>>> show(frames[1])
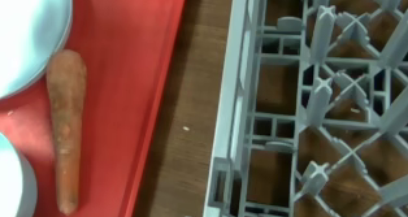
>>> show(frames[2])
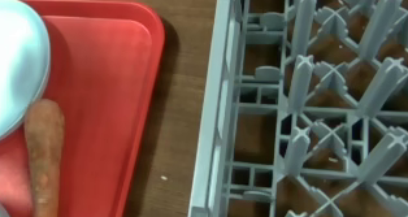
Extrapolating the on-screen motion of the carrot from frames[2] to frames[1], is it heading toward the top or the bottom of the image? The top
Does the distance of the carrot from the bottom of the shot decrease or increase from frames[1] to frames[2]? Decrease
